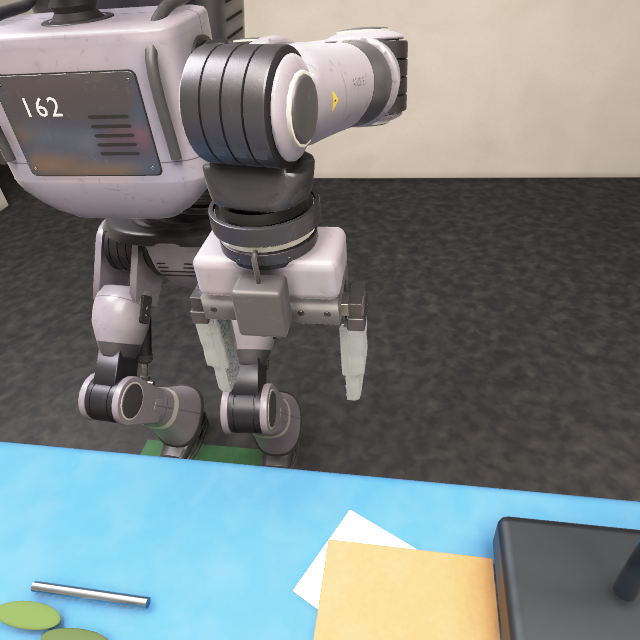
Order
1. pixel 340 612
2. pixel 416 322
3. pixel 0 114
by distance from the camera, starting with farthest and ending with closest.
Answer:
pixel 416 322
pixel 0 114
pixel 340 612

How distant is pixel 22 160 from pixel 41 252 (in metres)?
1.923

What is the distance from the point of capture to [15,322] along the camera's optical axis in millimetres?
2080

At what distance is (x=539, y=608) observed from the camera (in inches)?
16.36

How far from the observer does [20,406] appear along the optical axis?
1.710 m

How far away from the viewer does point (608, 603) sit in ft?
1.361

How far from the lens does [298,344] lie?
6.071ft

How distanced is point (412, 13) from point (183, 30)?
2037 mm

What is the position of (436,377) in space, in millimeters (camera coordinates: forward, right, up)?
(1675, 379, -187)

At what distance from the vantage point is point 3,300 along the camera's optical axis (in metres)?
2.211

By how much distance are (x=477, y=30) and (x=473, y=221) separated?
2.835 feet

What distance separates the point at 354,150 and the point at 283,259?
104.52 inches

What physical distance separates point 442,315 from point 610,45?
1539mm

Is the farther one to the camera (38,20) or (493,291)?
(493,291)

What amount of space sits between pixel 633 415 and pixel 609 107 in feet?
5.560

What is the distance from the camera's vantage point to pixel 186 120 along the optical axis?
26.9cm

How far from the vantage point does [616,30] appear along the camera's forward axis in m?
2.278

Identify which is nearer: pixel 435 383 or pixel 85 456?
pixel 85 456

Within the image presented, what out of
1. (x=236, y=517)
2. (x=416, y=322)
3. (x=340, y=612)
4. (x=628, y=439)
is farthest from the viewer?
(x=416, y=322)

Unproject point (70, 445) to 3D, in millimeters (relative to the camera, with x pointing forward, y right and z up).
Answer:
(1567, -759, -382)

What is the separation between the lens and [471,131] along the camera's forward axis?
2.647 meters

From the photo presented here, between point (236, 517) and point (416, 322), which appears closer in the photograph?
point (236, 517)

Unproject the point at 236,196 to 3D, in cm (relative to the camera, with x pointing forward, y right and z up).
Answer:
(29.8, -4.8, 7.1)
